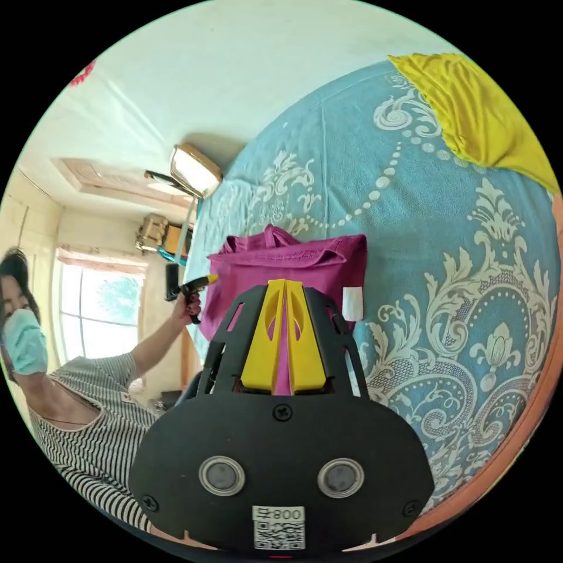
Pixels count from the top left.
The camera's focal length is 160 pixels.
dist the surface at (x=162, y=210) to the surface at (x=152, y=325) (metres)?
They're about 2.203 metres apart.

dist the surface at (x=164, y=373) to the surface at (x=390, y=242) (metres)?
They're about 4.200 metres apart.

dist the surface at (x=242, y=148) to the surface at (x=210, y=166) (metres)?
They're about 0.201 metres apart.

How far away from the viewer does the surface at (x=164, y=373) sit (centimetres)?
That's 267.7 centimetres.

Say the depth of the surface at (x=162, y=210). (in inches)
The surface at (x=162, y=210) sits about 65.0 inches away.

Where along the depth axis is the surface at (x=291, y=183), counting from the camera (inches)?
Roughly 12.1 inches.

